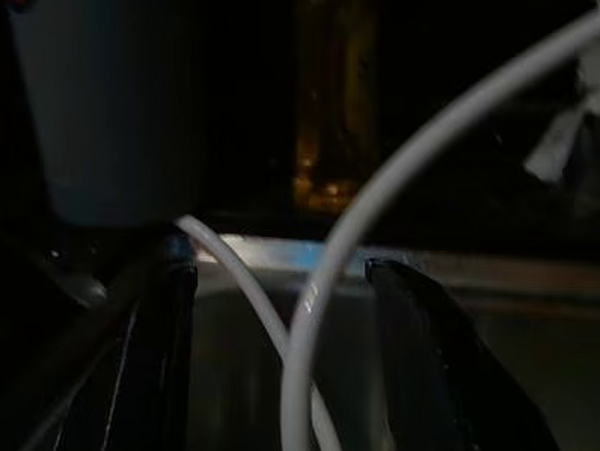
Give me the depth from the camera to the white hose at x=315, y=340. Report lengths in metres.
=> 0.228 m.
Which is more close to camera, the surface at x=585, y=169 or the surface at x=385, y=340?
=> The surface at x=385, y=340.
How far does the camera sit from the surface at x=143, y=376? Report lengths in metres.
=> 0.077 m.
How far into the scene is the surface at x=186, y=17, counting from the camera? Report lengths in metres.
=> 0.345 m.
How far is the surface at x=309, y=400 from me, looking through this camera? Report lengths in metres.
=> 0.226 m.
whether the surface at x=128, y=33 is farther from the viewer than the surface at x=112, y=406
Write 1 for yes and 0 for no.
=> 1
